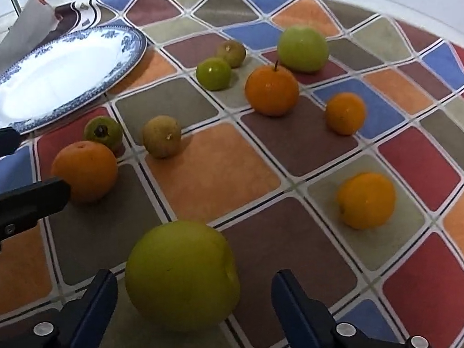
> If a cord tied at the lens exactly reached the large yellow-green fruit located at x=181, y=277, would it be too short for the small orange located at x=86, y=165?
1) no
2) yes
2
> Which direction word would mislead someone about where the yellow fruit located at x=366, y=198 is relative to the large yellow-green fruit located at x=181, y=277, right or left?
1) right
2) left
2
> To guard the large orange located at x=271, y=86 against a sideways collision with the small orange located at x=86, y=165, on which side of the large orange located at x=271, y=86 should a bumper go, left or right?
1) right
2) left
2
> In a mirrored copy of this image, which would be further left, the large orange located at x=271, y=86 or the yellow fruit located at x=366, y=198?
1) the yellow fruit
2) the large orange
1
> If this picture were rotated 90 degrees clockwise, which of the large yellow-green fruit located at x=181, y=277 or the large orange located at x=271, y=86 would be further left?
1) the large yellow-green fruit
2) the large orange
1
